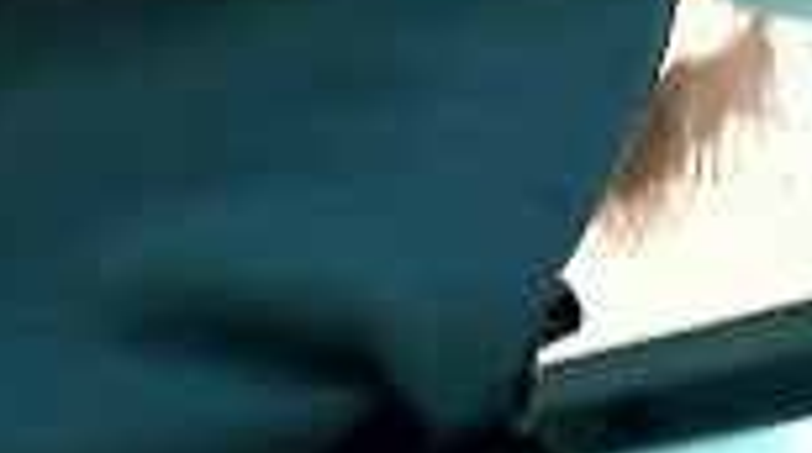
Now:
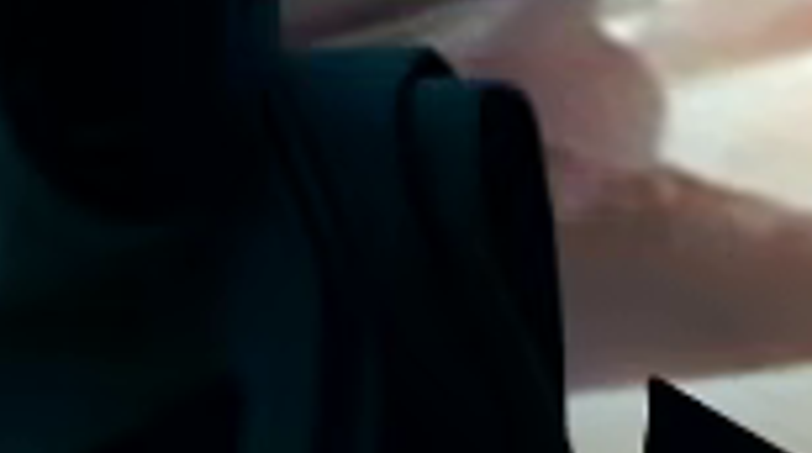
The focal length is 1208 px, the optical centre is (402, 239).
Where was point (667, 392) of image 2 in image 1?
on the gripper
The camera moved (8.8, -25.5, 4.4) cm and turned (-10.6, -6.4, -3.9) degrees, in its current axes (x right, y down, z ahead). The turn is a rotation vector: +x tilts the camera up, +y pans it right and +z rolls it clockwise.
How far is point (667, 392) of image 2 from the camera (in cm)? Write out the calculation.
In image 1: it moves with the camera, so can't triangulate
Depth ~ 16.1 cm
